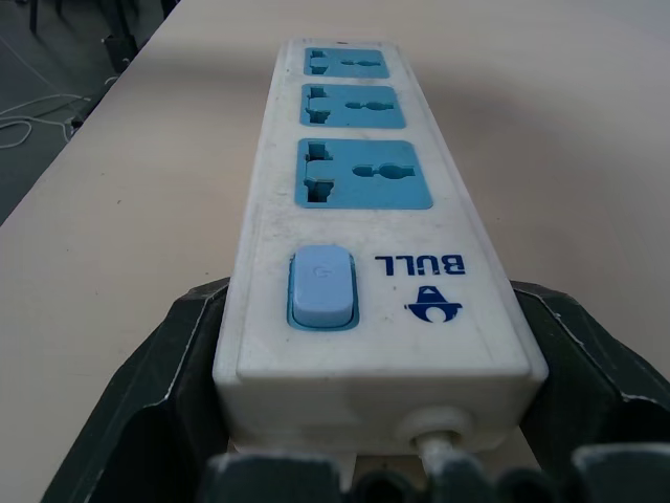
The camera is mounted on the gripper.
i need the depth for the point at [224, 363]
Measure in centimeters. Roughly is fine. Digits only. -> 6
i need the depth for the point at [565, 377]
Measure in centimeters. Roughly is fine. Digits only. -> 6
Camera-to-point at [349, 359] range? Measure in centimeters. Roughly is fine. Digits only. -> 6
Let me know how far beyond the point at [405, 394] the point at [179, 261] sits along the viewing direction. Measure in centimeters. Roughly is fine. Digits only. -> 7
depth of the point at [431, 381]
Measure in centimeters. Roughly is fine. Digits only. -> 6
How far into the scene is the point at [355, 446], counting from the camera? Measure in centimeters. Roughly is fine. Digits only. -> 7
